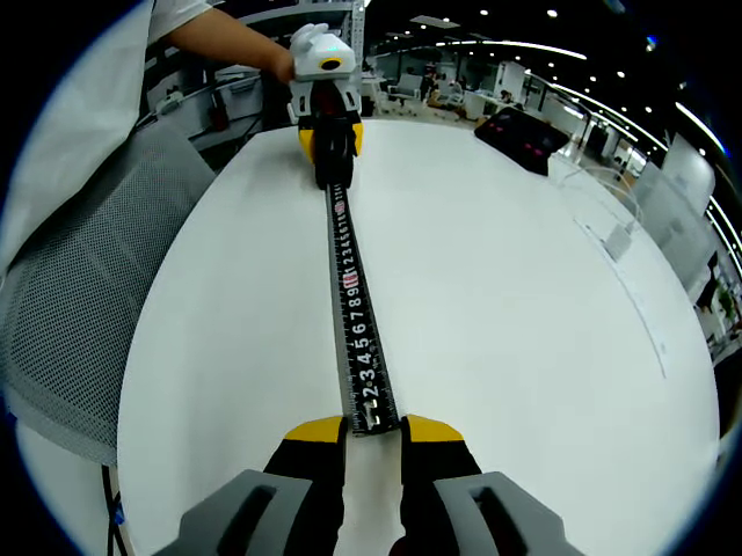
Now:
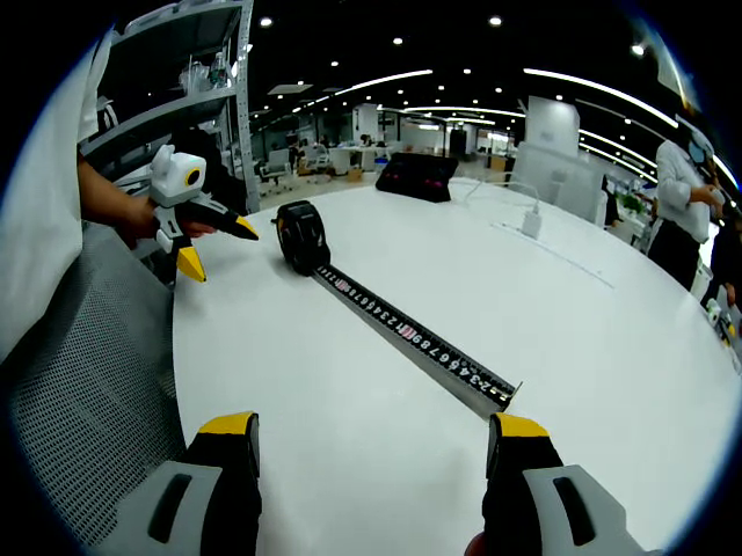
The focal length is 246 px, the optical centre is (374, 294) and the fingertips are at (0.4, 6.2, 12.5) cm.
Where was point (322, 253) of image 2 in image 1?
[344, 167]
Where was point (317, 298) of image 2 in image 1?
[313, 214]
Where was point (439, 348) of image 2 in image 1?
[364, 314]
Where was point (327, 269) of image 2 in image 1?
[341, 188]
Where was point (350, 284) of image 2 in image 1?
[346, 208]
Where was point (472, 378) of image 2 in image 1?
[366, 371]
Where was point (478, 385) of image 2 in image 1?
[364, 384]
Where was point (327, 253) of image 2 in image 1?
[349, 169]
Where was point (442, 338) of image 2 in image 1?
[374, 307]
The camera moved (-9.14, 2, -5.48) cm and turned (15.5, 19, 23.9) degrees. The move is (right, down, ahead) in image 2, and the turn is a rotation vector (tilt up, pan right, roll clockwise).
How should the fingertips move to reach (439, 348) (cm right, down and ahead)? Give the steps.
In image 1: (364, 314)
Lens distortion: small
With the camera's turn undone = (364, 314) rotated by (-15.5, -19, -23.9) degrees = (302, 408)
Parallax in x = 302 − 439 = -137 px
Pixels from centre = 302 − 374 = -72 px
Depth = (focal length × move right − pixels from centre × move ahead) / parallax = (246 × (-9.14) − (-72) × (-5.48)) / (-137) = (-2248.44 − 394.56) / (-137) = -2643 / (-137) = 19.3 cm
Right of the camera ≈ 5.3 cm
Down from the camera ≈ 4.4 cm
Offset = (right, down, depth) − fingertips = (5.3, 4.4, 19.3) − (0.4, 6.2, 12.5) = (4.9, -1.8, 6.8) cm
Between the fingers? no
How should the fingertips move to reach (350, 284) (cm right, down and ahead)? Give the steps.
In image 1: (346, 208)
Lens distortion: small
With the camera's turn undone = (346, 208) rotated by (-15.5, -19, -23.9) degrees = (240, 308)
Parallax in x = 240 − 350 = -110 px
Pixels from centre = 240 − 374 = -134 px
Depth = (focal length × move right − pixels from centre × move ahead) / parallax = (246 × (-9.14) − (-134) × (-5.48)) / (-110) = (-2248.44 − 734.32) / (-110) = -2982.76 / (-110) = 27.1 cm
Right of the camera = (x − centre x) × depth / focal length = (350 − 374) × 27.1 / 246 = -2.6 cm
Down from the camera = (y − centre y) × depth / focal length = (284 − 294) × 27.1 / 246 = -1.1 cm
Offset = (right, down, depth) − fingertips = (-2.6, -1.1, 27.1) − (0.4, 6.2, 12.5) = (-3.0, -7.3, 14.6) cm
Between the fingers? no
